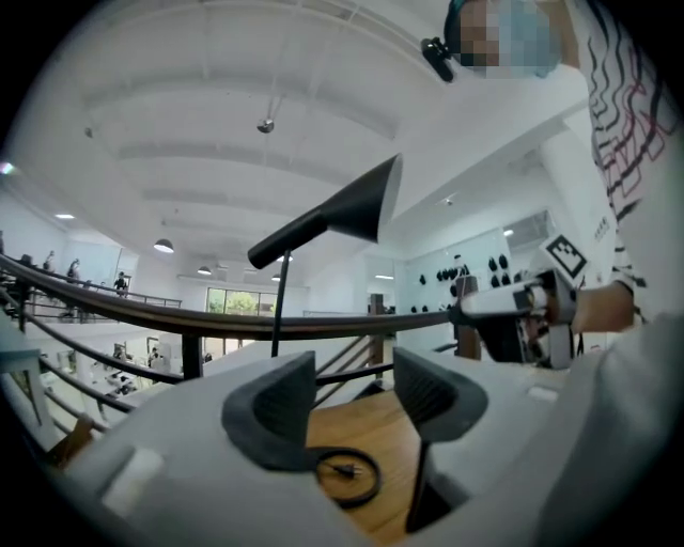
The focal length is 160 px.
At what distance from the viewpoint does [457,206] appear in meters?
2.917

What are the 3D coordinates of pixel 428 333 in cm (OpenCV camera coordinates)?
(193.7, 151.9, 357.8)

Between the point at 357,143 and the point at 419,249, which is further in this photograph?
the point at 419,249

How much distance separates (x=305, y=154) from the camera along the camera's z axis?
2659 millimetres

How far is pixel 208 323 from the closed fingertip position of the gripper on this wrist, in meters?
0.520

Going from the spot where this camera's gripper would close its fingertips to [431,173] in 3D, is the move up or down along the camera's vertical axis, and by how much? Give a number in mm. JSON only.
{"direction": "up", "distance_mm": 1252}

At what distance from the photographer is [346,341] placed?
2284 mm

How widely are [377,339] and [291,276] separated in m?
5.065

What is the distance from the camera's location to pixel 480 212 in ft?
8.694

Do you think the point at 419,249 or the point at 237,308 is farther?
the point at 237,308

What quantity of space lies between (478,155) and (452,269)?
267.3 centimetres

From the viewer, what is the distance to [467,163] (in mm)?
1222

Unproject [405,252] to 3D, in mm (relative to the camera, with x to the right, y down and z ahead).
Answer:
(1641, -563, 4502)

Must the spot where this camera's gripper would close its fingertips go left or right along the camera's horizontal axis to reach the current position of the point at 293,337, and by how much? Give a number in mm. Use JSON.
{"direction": "left", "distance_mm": 198}

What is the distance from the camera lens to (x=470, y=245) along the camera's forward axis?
294.9 centimetres

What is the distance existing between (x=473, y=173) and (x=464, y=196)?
1669 mm

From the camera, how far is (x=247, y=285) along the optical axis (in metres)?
6.373

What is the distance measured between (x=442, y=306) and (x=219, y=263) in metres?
8.251

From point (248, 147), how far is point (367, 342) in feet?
13.420

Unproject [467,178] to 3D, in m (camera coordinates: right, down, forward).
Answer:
(1.288, -1.015, 1.370)

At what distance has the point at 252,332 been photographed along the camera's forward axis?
1.435 feet

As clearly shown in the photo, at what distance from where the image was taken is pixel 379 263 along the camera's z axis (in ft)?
14.602

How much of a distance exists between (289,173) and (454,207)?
364.4cm

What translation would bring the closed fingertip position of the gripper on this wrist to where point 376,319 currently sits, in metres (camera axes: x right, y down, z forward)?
(0.108, 0.147, 0.542)

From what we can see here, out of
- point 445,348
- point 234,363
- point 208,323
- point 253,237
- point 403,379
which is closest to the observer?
point 403,379

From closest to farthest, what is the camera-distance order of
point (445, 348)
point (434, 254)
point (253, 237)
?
1. point (445, 348)
2. point (434, 254)
3. point (253, 237)
